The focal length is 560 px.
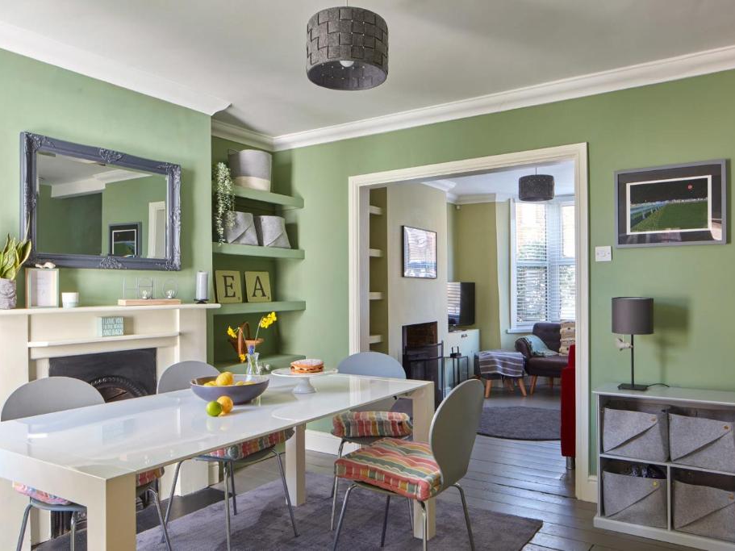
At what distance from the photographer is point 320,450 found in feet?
14.9

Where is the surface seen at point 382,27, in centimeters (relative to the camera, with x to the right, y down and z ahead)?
(6, -92, 208)

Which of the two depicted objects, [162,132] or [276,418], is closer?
[276,418]

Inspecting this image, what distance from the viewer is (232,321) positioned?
4622mm

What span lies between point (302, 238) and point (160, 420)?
9.40ft

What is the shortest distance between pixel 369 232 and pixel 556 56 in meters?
2.37

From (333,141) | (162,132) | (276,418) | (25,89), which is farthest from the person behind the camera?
(333,141)

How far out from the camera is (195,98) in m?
3.75

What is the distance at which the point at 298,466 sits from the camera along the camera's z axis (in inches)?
132

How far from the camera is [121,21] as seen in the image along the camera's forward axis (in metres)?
2.75

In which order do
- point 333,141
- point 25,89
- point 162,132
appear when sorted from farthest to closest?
point 333,141
point 162,132
point 25,89

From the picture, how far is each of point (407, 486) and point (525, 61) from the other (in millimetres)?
2419

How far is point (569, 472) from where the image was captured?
390cm

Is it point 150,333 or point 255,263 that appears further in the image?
point 255,263

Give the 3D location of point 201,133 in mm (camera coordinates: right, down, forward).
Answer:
(-1139, -973, 3870)

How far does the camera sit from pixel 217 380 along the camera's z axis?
238cm

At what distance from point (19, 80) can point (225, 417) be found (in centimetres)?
217

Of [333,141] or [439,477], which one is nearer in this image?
[439,477]

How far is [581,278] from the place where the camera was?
137 inches

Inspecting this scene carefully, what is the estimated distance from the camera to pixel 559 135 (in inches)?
143

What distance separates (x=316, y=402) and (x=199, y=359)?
1634mm

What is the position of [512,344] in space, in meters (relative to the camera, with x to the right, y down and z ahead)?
(2.01, 0.95, 7.77)

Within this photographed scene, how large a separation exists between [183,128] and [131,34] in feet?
2.94
